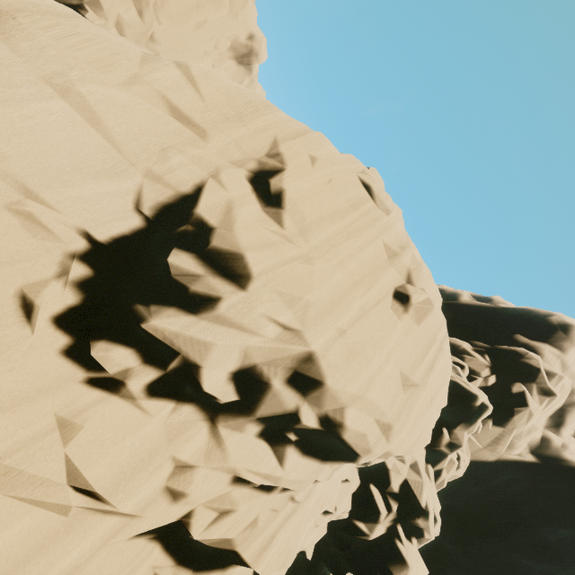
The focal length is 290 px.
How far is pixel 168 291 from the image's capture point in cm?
623

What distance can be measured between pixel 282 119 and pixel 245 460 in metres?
9.20

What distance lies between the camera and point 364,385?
6.86 m

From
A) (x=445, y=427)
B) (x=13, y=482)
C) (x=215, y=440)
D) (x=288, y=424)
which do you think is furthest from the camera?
(x=445, y=427)

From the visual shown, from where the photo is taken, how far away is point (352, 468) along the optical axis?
496 inches

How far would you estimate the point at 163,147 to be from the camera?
704 centimetres

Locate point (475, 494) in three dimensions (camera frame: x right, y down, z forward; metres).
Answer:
(15.16, 16.68, 23.16)

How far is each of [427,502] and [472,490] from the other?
14.3 m

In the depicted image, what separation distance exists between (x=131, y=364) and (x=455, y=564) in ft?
110

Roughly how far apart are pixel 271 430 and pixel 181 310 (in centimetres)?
376

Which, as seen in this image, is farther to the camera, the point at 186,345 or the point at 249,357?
the point at 249,357

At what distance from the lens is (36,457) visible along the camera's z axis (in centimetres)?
491

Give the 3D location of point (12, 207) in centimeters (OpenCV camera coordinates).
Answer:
(-531, -155, 554)

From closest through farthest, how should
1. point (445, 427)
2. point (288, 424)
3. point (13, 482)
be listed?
point (13, 482) < point (288, 424) < point (445, 427)

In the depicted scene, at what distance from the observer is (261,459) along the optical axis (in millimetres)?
6777

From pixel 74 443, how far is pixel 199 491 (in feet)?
8.63

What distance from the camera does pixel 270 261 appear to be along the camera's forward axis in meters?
6.61

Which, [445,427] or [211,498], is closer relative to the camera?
[211,498]

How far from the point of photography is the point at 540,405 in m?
20.0

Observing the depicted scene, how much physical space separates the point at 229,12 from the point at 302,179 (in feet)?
88.2

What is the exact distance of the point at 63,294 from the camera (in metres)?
5.78

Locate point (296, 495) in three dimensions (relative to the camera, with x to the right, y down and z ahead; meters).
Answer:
(0.22, 5.46, 7.55)
